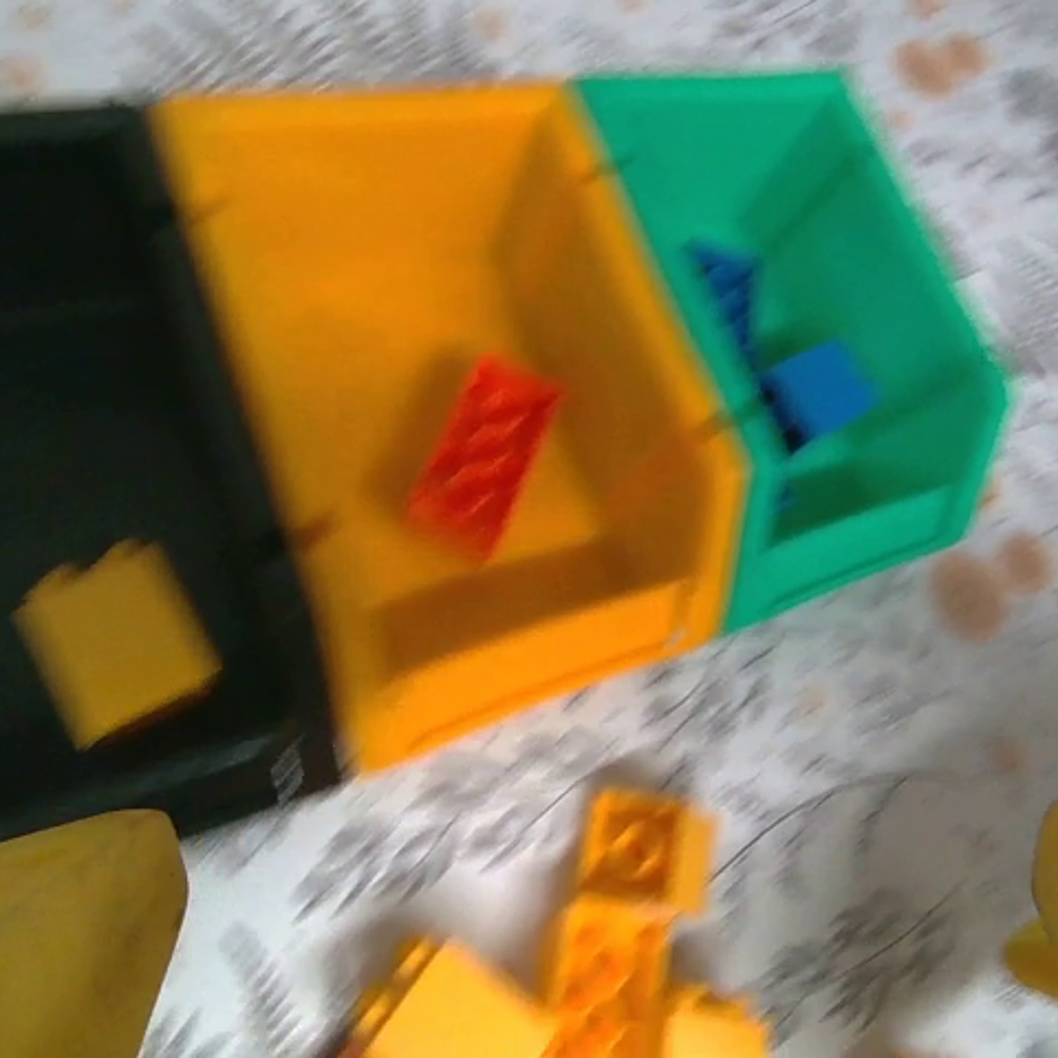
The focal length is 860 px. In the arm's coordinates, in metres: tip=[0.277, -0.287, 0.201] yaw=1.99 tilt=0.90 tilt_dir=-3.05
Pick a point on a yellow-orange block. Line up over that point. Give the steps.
Yellow-orange block: at (111, 629)
Going straight down, the gripper lands at: (373, 867)
Offset right in the image ≈ -0.075 m
Offset up in the image ≈ 0.056 m
Image right, in the arm's axes = (cos(yaw), sin(yaw)) = (cos(1.99), sin(1.99)) = (-0.407, 0.913)
Image up, in the arm's axes = (-sin(yaw), cos(yaw)) = (-0.913, -0.407)
Move = offset right × image right + offset up × image up = -0.075 × (-0.407, 0.913) + 0.056 × (-0.913, -0.407) = (-0.021, -0.091) m
Target = tip + move = (0.277, -0.287) + (-0.021, -0.091) = (0.256, -0.378) m
Distance to move = √((-0.021)² + (-0.091)²) = 0.093 m
Lined up already (within 0.02 m)? 0.093 ≥ 0.02, so no
